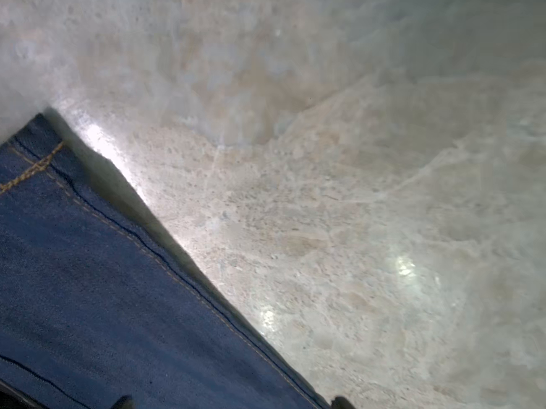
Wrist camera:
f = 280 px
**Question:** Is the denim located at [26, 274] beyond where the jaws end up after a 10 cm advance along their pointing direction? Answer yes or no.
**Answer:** no

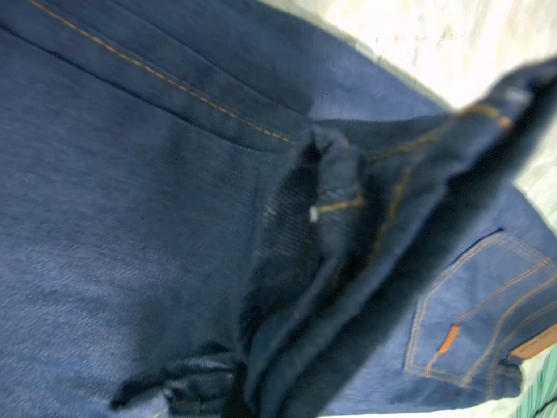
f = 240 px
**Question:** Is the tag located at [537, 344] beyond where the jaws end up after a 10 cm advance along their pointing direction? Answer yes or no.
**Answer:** yes

